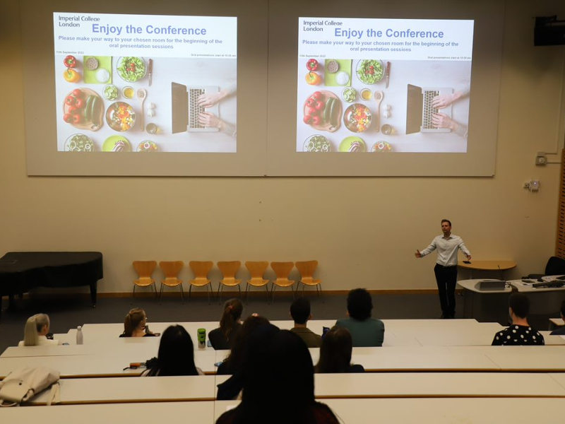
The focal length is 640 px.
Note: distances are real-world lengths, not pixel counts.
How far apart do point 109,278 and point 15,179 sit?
80.1 inches

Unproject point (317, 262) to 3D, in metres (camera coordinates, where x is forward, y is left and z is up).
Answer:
(9.95, -0.54, -0.79)

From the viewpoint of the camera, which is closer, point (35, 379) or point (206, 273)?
point (35, 379)

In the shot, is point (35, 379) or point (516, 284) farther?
point (516, 284)

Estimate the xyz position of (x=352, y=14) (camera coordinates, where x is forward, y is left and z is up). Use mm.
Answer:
(9530, -1038, 2947)

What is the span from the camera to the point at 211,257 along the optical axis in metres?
9.91

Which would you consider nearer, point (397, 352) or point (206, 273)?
point (397, 352)

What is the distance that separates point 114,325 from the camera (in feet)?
21.6

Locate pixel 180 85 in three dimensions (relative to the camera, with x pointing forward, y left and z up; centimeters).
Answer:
(948, 153, 190)

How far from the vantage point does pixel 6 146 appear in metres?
9.35

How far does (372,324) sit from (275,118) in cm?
471

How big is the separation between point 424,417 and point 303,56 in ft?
23.1

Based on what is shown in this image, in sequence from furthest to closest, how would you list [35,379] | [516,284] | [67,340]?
[516,284] > [67,340] > [35,379]

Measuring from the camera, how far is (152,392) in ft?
12.5

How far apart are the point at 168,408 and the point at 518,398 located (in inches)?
78.9

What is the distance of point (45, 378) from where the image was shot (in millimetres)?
3876

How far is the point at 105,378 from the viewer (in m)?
4.21

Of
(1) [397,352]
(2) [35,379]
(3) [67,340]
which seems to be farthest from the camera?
(3) [67,340]

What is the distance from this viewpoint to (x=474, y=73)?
983 cm

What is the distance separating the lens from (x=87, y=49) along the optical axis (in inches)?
365

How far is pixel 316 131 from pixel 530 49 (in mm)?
3536

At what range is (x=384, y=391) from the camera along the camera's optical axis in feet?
12.7

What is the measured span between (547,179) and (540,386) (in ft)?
22.7
